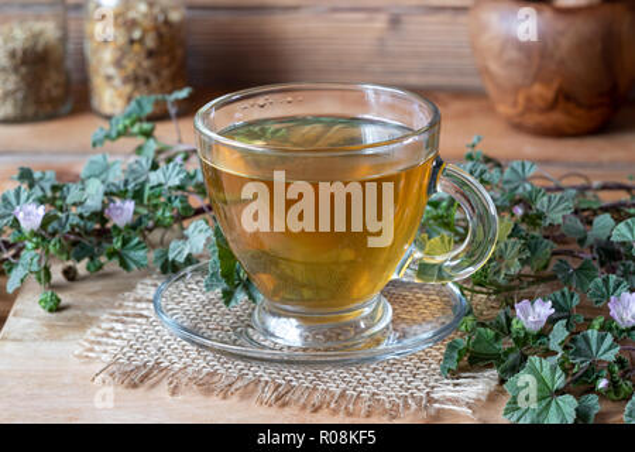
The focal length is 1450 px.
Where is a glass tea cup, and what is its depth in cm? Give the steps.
Location: (333, 205)
Opposite edges: (220, 98), (449, 281)
Apparent size = sqrt((449 - 220)^2 + (281 - 98)^2) = 293 px
Physical size ≈ 12.7 cm
Distance = focal length * physical size / apparent size = 1450 * 12.7 / 293 = 62.8 cm
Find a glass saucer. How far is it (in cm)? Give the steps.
Location: (247, 342)
Opposite edges: (157, 314), (456, 325)
Apparent size = sqrt((456 - 157)^2 + (325 - 314)^2) = 299 px
Physical size ≈ 13.4 cm
Distance = focal length * physical size / apparent size = 1450 * 13.4 / 299 = 65.0 cm
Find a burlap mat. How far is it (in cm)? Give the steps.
Location: (274, 382)
Opposite edges: (82, 345), (486, 396)
Apparent size = sqrt((486 - 82)^2 + (396 - 345)^2) = 407 px
Physical size ≈ 17.1 cm
Distance = focal length * physical size / apparent size = 1450 * 17.1 / 407 = 60.9 cm
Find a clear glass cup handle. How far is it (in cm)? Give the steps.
Location: (474, 235)
Opposite edges: (438, 281), (474, 180)
Apparent size = sqrt((474 - 438)^2 + (281 - 180)^2) = 107 px
Physical size ≈ 4.8 cm
Distance = focal length * physical size / apparent size = 1450 * 4.8 / 107 = 65.0 cm
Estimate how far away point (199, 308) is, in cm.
66.0
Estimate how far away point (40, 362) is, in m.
0.628
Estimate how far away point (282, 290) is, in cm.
63.0
